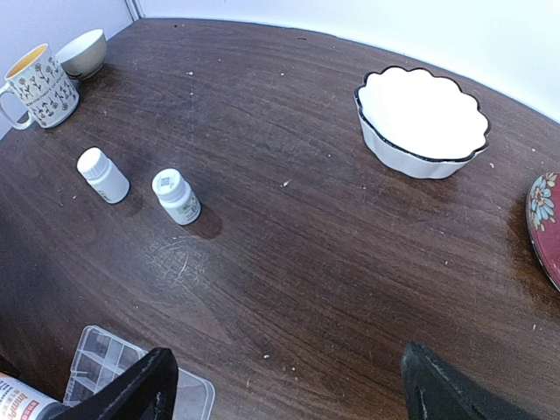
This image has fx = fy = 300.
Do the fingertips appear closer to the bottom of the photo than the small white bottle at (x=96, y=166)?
yes

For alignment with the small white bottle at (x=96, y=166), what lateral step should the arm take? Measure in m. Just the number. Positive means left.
+0.178

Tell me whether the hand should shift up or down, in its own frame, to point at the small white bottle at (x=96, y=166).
up

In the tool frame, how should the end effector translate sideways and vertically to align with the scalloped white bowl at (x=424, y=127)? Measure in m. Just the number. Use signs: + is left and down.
[-0.148, -0.051]

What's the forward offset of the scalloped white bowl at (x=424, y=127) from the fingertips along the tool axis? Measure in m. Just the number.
0.234

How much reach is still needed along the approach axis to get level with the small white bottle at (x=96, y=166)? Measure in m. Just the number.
0.170

